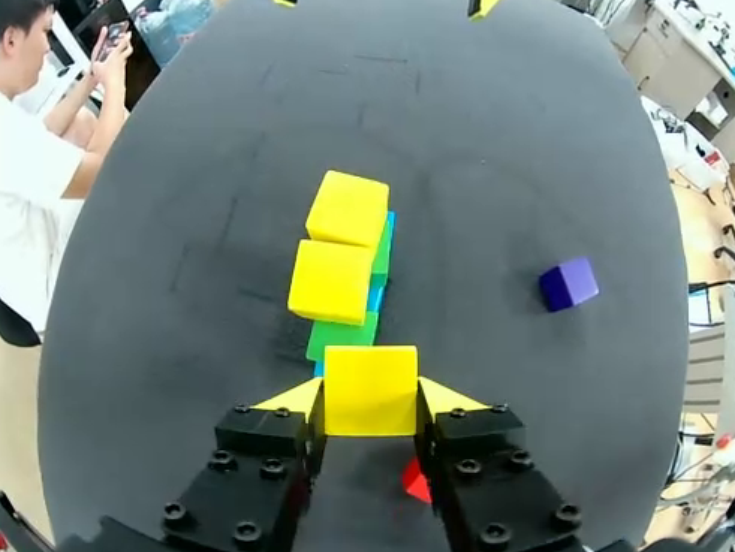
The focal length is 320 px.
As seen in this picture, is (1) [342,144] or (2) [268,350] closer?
(2) [268,350]

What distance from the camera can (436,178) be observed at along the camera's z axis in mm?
239

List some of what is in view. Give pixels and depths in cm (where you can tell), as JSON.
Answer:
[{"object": "yellow cube", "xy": [370, 386], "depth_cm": 10.0}, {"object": "green cube", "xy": [342, 338]}]

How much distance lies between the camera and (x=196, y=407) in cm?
19.5

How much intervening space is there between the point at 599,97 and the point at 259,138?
1.350 ft

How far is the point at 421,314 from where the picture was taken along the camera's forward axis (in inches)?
8.34

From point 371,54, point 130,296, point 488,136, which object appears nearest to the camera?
point 130,296

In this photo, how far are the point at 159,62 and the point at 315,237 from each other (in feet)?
6.52

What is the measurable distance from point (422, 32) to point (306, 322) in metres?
0.36

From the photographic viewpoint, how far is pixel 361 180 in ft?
0.46

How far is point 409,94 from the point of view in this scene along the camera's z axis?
0.27 m

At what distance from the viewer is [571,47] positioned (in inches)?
12.02

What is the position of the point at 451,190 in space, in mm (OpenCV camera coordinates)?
(66, -67, 236)

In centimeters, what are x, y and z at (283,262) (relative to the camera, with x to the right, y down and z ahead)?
(-6.1, -0.9, 22.3)

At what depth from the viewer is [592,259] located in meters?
0.22

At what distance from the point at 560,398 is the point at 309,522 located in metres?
0.20

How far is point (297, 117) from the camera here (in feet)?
0.85

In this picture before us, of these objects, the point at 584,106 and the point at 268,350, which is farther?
the point at 584,106
